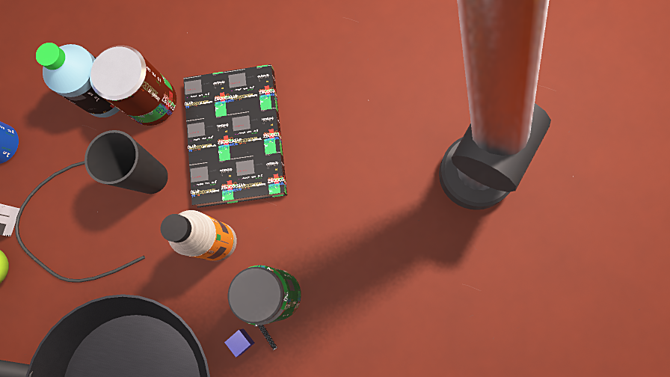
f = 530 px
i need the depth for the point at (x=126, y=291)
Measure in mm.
Approximately 716 mm

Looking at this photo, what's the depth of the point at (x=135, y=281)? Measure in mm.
Approximately 718 mm

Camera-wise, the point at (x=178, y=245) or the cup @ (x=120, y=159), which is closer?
The point at (x=178, y=245)

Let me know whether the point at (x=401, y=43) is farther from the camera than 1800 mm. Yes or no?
No

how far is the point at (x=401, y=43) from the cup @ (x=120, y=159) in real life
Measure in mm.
Approximately 420 mm

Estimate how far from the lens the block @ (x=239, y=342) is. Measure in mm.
Approximately 666 mm

